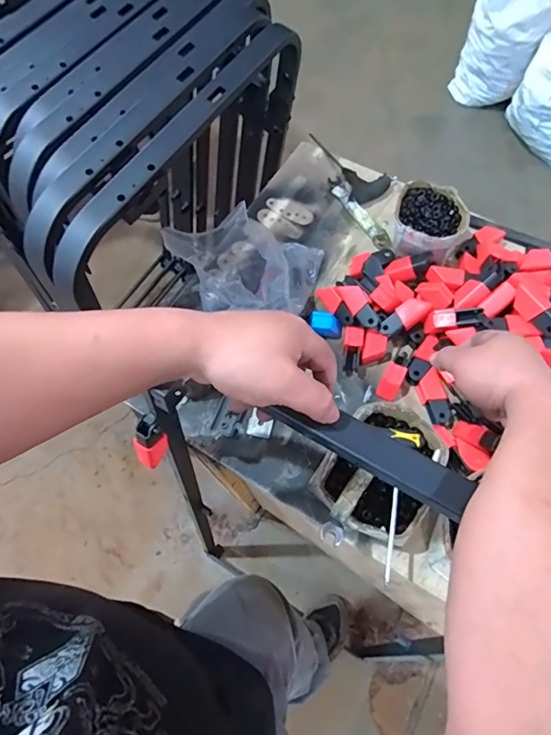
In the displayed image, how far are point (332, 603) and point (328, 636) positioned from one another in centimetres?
9.1

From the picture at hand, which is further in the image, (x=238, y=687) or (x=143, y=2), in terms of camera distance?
(x=143, y=2)

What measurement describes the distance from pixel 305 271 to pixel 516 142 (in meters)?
1.886

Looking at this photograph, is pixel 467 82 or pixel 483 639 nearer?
pixel 483 639

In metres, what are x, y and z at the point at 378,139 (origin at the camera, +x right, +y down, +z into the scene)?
(0.472, -1.047, 2.092)

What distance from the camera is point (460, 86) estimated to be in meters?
2.184

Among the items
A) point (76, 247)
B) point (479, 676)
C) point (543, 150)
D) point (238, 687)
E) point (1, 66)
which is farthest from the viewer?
point (543, 150)

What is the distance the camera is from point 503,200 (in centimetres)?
199.3

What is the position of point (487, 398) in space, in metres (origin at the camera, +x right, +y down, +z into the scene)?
(0.179, 0.026, 0.384)

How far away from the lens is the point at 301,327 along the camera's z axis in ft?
1.166

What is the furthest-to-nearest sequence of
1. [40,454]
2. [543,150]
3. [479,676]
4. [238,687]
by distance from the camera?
[543,150] → [40,454] → [238,687] → [479,676]

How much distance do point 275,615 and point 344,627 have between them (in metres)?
0.592

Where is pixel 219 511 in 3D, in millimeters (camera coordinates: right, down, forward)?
(-164, 427, 1353)

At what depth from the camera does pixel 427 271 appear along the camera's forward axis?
73.3 cm

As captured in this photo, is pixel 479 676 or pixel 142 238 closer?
pixel 479 676

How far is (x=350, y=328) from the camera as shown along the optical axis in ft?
2.347

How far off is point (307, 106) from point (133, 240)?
1.029 m

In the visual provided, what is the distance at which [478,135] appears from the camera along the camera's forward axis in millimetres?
2072

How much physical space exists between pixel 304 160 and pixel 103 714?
2.879 ft

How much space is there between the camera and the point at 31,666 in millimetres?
287

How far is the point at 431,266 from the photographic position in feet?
2.395

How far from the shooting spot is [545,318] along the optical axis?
25.13 inches

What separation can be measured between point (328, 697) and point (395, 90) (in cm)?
233.5
